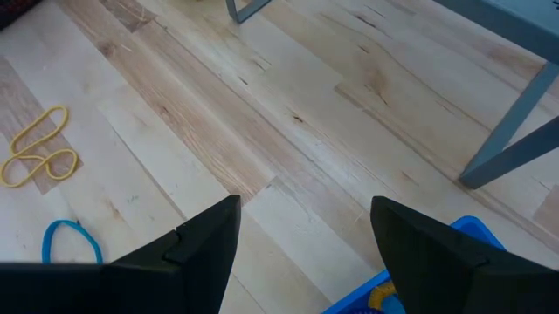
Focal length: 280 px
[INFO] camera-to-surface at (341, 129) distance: 11.4 in.
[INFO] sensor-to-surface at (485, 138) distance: 11.0 in.
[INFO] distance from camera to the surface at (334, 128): 11.4 in.
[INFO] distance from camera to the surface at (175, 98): 12.3 in.
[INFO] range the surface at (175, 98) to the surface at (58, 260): 7.4 in.
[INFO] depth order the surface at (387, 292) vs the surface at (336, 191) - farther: The surface at (336, 191).
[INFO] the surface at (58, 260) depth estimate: 9.9 in.
